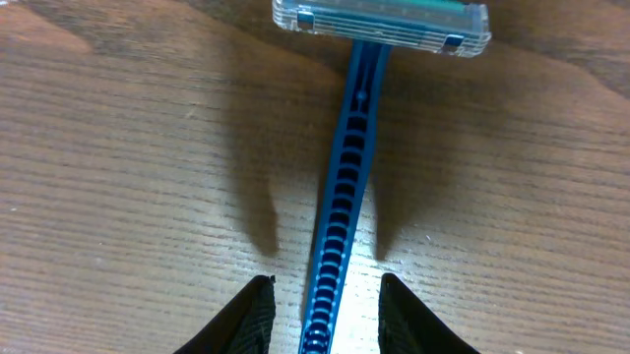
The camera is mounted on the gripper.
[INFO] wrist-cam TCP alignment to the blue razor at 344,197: Right: 0.8 centimeters; up: 2.8 centimeters
